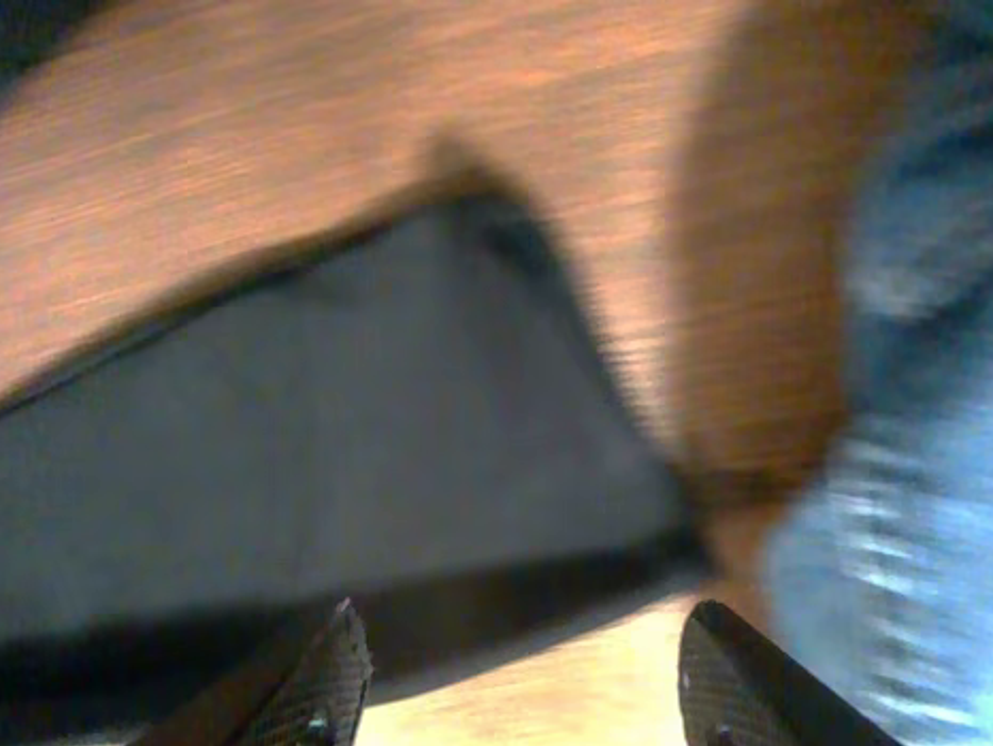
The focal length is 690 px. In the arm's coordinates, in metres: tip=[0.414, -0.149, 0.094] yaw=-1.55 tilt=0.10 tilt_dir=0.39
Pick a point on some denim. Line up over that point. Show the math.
Denim: at (985, 561)
Spot straight below the gripper: (537, 389)
Error right in the image ≈ 0.081 m
Error up in the image ≈ -0.005 m
Image right, in the arm's axes = (cos(yaw), sin(yaw)) = (cos(-1.55), sin(-1.55)) = (0.021, -1.000)
Image up, in the arm's axes = (-sin(yaw), cos(yaw)) = (1.000, 0.021)
Move = error right × image right + error up × image up = 0.081 × (0.021, -1.000) + (-0.005) × (1.000, 0.021) = (-0.003, -0.081) m
Goal = tip + move = (0.414, -0.149) + (-0.003, -0.081) = (0.411, -0.230) m
Distance to move = √((-0.003)² + (-0.081)²) = 0.081 m
Lined up already (within 0.02 m)? 0.081 ≥ 0.02, so no
